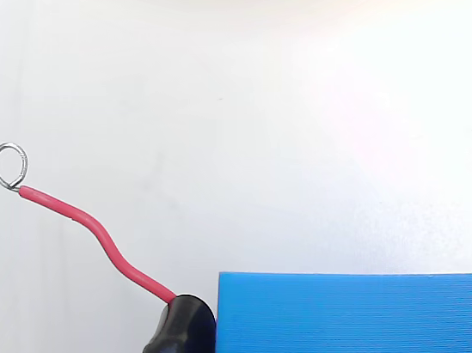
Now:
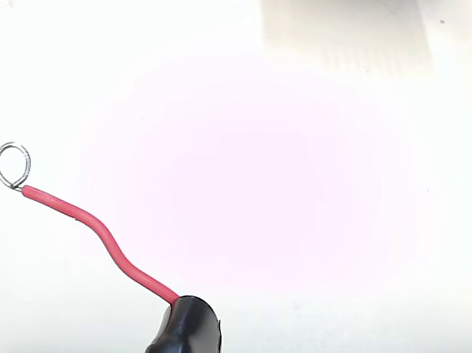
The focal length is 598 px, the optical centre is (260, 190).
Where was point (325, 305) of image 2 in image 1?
out of view
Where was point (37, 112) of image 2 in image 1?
out of view
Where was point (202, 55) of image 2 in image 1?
out of view
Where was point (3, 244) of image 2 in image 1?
out of view
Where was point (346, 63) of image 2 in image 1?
out of view
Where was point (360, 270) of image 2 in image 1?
out of view
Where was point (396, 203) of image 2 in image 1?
out of view
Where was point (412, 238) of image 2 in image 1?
out of view
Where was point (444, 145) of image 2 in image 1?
out of view
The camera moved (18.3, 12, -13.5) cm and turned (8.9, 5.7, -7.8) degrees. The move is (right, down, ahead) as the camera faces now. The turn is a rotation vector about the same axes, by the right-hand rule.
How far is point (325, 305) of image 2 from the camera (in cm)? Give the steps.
Match in image 1: out of view, so can't triangulate
Estimated depth: about 23.9 cm
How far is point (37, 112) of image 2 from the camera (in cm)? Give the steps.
Match in image 1: out of view, so can't triangulate
Estimated depth: about 26.7 cm
